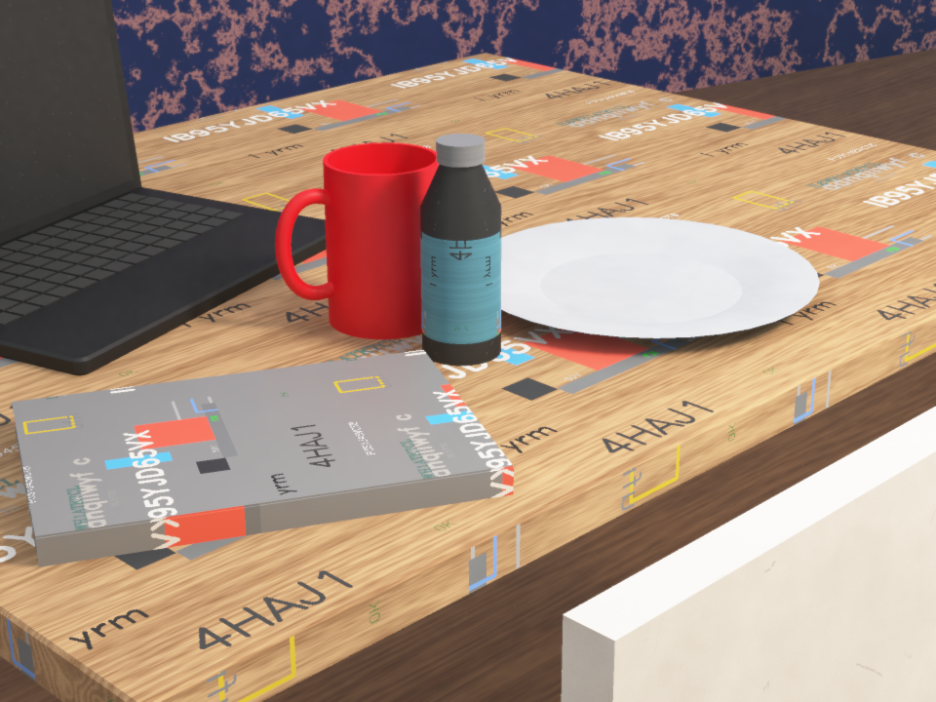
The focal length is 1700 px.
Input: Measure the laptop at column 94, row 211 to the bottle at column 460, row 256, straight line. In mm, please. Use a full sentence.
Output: Between the laptop at column 94, row 211 and the bottle at column 460, row 256, the distance is 405 millimeters.
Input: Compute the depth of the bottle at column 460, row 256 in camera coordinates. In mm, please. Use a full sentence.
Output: The camera is separated from the bottle at column 460, row 256 by 1043 millimeters.
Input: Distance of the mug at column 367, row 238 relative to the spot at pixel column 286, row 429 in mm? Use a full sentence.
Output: The estimated distance from the mug at column 367, row 238 to the spot at pixel column 286, row 429 is 185 millimeters.
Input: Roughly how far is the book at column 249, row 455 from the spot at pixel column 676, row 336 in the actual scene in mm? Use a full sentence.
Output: Taking depth into account, the book at column 249, row 455 and the spot at pixel column 676, row 336 are 303 millimeters apart.
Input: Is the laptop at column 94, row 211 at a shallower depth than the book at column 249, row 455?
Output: No.
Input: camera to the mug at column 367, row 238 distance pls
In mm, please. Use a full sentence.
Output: The mug at column 367, row 238 lies at roughly 1086 millimeters from the camera.
